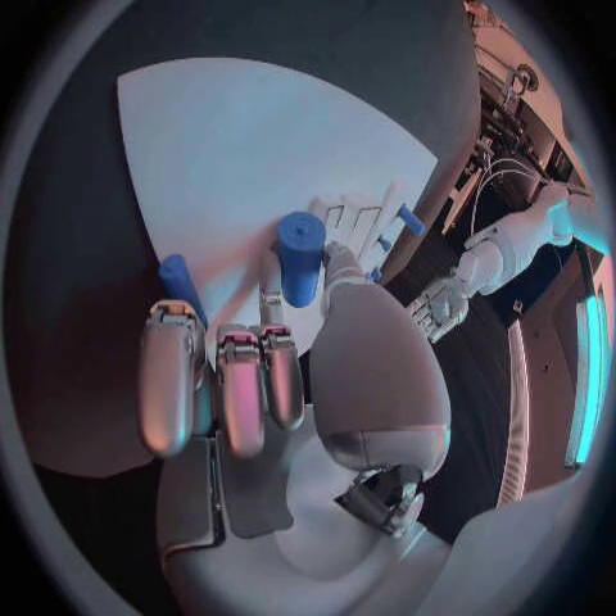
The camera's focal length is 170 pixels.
Which is further into the scene, the point at (x=250, y=207) or the point at (x=173, y=203)? -> the point at (x=250, y=207)
Is the point at (x=372, y=275) less than 60 cm away from where the picture was taken? Return a boolean. -> true
Estimate, in the real 3D scene, the distance from the point at (x=372, y=275) to the point at (x=173, y=203). -> 33.1 cm
how far the point at (x=388, y=193) from the point at (x=155, y=279) -> 23.4 cm
